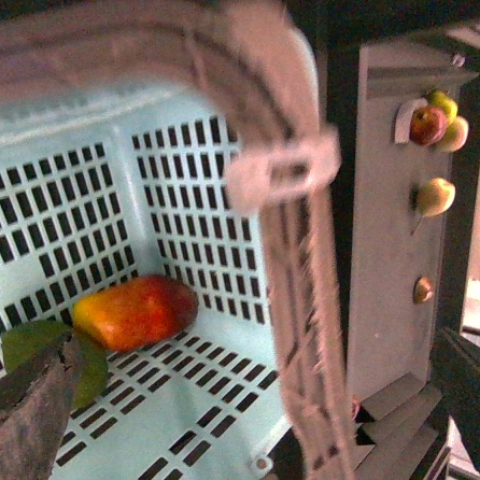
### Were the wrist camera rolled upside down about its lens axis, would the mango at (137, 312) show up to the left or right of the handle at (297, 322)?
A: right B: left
A: right

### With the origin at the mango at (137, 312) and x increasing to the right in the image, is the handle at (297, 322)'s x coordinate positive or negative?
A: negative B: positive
B: positive

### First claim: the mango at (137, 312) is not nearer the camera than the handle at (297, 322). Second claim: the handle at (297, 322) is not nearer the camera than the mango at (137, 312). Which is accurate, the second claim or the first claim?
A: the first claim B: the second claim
A: the first claim

